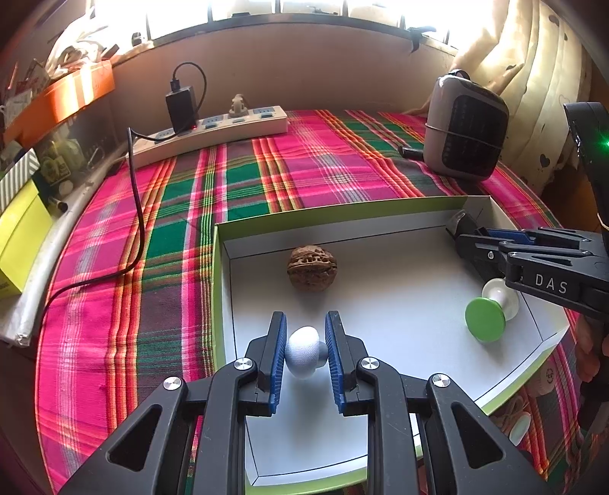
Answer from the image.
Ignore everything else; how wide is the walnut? The walnut has a width of 2.9 cm.
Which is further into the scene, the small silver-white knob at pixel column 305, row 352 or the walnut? In this photo, of the small silver-white knob at pixel column 305, row 352 and the walnut, the more distant one is the walnut.
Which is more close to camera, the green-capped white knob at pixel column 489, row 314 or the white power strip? When the green-capped white knob at pixel column 489, row 314 and the white power strip are compared by distance to the camera, the closer is the green-capped white knob.
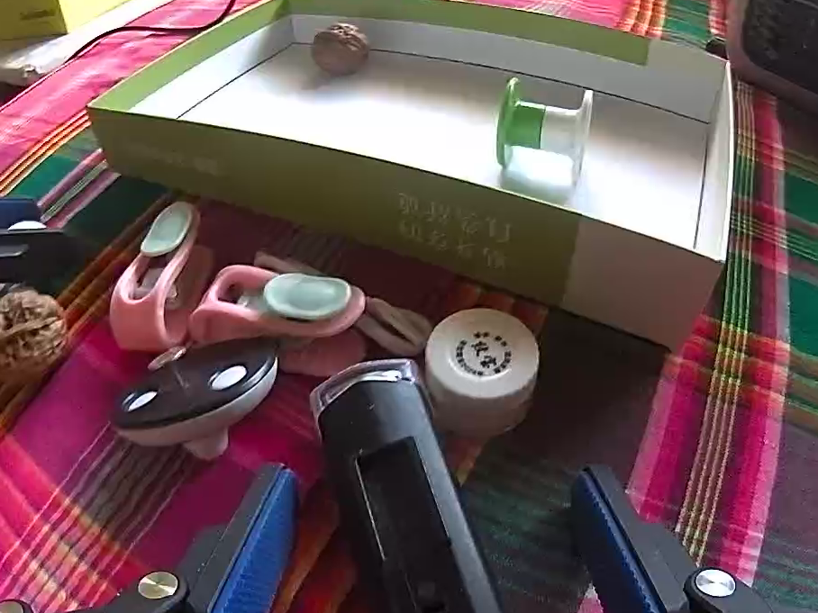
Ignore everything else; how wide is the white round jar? The white round jar has a width of 2.6 cm.
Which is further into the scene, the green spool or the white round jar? In this photo, of the green spool and the white round jar, the more distant one is the green spool.
